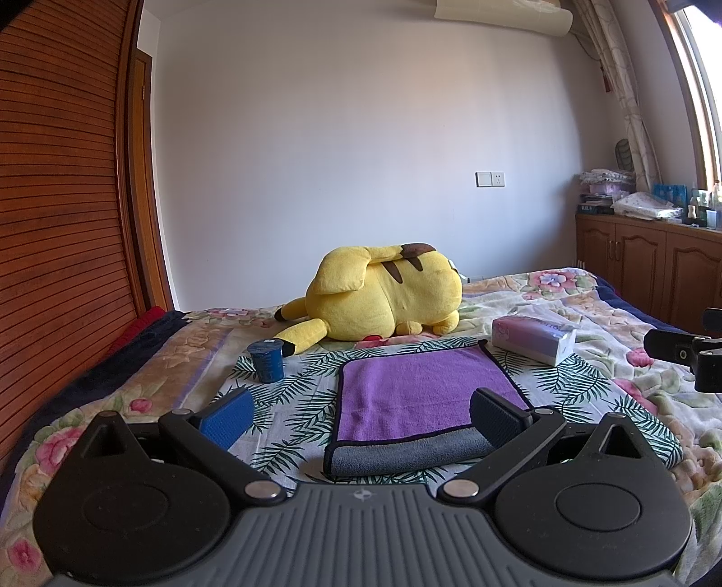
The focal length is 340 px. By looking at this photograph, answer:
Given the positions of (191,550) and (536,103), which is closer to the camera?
(191,550)

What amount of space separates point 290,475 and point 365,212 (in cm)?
156.7

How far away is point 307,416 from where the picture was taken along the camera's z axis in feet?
1.58

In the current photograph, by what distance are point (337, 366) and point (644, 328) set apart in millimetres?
771

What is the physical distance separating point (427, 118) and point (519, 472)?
189.2 cm

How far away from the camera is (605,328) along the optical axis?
0.69 metres

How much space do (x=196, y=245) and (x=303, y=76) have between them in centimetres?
115.2

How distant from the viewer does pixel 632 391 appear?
1.417 feet

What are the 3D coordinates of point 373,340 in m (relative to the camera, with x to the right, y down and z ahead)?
(0.019, 0.065, 0.778)

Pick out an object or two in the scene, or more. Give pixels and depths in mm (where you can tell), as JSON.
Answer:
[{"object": "wooden wardrobe", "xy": [59, 226]}, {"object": "purple towel", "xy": [415, 393], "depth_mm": 511}, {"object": "yellow plush toy", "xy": [384, 294], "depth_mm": 792}, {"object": "leaf-print cloth", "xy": [298, 402], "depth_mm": 521}, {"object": "tissue pack", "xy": [533, 339], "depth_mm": 564}, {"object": "blue cup", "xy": [267, 361], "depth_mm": 575}]

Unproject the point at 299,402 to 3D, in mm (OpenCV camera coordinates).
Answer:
(-106, 145, 521)

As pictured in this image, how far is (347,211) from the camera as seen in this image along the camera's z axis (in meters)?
1.74

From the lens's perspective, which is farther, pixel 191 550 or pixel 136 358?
pixel 136 358

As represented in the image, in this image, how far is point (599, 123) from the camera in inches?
59.82

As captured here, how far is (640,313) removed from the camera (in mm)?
746

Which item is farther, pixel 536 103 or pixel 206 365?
pixel 536 103

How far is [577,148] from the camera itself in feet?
5.20

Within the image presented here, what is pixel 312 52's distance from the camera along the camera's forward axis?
145.2 cm
